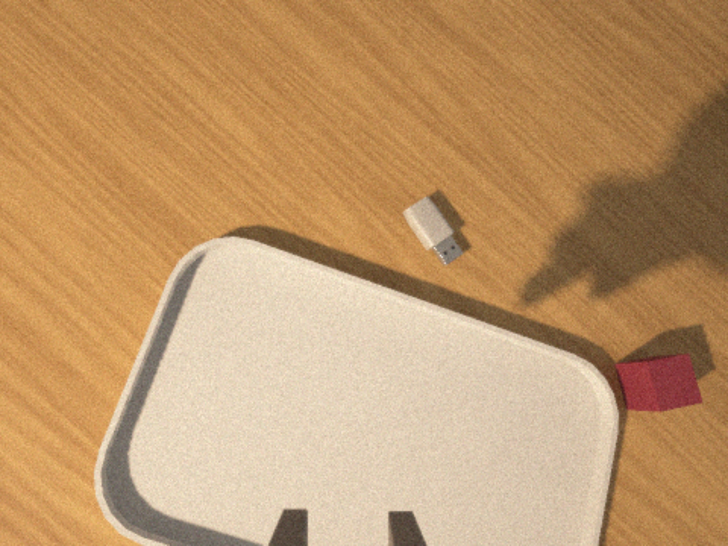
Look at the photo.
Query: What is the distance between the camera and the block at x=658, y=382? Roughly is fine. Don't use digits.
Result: two hundred ninety-two millimetres
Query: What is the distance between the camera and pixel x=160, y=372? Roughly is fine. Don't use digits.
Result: two hundred fifty-nine millimetres
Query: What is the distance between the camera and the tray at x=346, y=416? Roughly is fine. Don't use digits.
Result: two hundred seventy-five millimetres
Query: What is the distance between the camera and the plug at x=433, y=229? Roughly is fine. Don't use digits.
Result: two hundred ninety-seven millimetres
